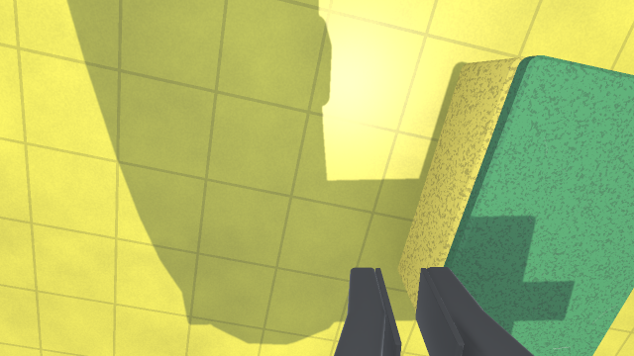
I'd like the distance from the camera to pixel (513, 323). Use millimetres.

Depth: 103 millimetres.

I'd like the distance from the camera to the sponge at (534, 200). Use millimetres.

Depth: 89 millimetres.

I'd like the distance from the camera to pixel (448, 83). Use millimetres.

Depth: 118 millimetres.

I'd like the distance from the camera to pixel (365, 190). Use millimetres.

Depth: 132 millimetres.

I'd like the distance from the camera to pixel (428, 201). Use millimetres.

Depth: 122 millimetres.

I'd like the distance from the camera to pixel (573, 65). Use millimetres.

Depth: 78 millimetres.

